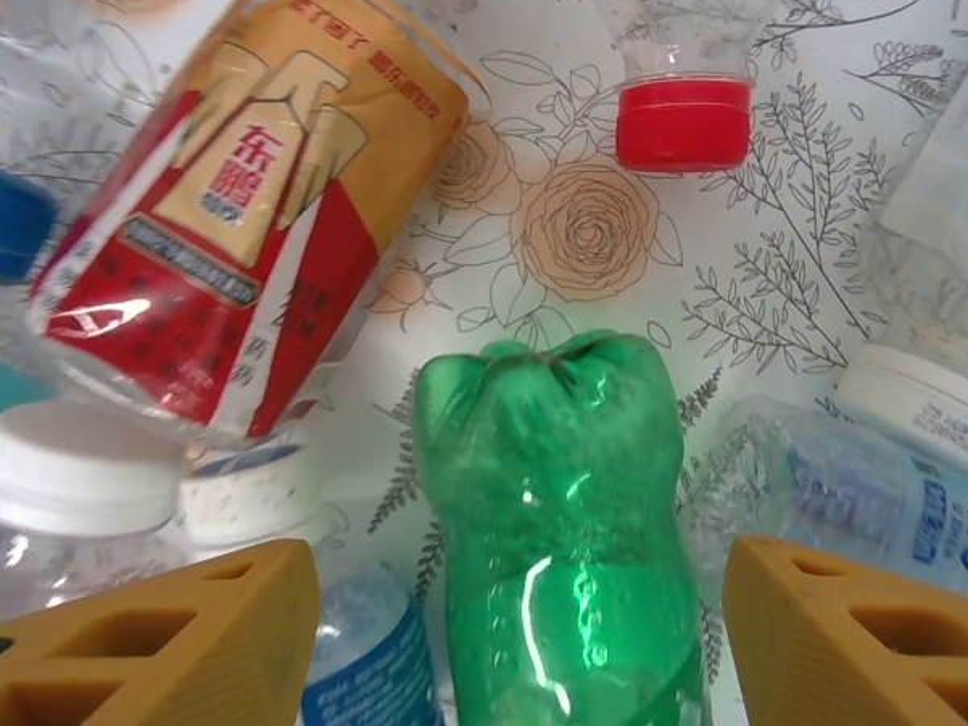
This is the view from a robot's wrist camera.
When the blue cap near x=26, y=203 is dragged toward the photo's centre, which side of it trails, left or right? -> Left.
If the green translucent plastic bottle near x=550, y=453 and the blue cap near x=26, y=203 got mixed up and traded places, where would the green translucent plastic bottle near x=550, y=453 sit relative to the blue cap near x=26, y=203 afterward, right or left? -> Left.
